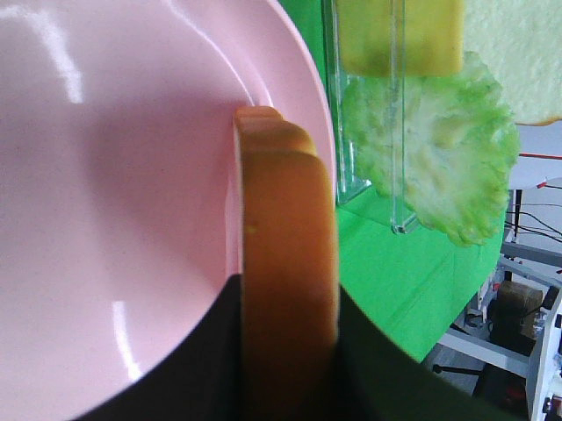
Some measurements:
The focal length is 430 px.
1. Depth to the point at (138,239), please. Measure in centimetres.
17.1
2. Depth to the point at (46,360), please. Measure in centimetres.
15.3
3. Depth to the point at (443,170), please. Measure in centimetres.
21.7
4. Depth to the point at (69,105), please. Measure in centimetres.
14.3
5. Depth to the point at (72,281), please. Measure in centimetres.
15.5
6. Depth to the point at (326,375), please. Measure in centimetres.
7.9
